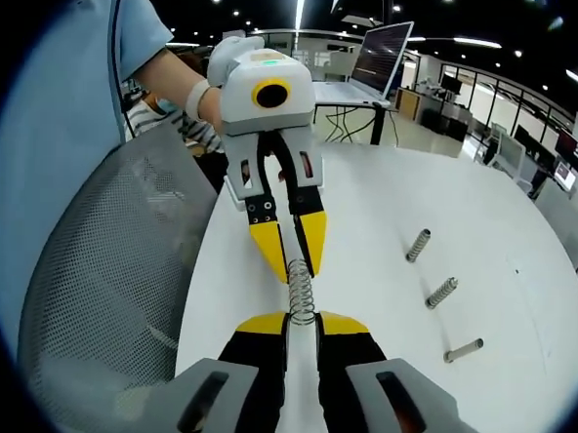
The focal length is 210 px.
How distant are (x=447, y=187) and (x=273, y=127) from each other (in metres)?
0.48

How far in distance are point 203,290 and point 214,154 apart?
857 millimetres

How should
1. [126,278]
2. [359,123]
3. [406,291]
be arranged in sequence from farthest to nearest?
[359,123], [406,291], [126,278]

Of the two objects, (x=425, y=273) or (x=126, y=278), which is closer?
(x=126, y=278)

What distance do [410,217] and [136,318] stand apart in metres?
0.44

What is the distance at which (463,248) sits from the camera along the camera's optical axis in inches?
10.61

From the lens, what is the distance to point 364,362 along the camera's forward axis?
5.8 centimetres

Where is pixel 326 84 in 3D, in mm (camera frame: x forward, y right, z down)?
(606, 125, -461)

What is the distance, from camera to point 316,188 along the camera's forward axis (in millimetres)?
163

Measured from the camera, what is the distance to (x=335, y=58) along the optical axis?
14.794ft

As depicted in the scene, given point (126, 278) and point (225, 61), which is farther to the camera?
point (126, 278)

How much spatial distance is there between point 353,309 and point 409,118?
17.192ft

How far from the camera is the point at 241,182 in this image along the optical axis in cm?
15.8

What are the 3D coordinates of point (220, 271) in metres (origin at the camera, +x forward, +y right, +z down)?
(0.253, -0.090, 0.071)

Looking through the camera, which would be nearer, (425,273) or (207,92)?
(207,92)

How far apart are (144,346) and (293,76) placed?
0.991ft

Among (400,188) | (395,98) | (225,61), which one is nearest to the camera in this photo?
(225,61)

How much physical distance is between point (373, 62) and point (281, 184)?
0.47 m

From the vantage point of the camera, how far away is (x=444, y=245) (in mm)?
277

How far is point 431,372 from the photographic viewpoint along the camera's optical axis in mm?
139

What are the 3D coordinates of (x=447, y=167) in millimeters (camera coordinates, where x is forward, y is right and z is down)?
(503, 500, -164)

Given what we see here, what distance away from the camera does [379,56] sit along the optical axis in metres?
0.41

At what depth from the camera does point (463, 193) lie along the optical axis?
0.40 m
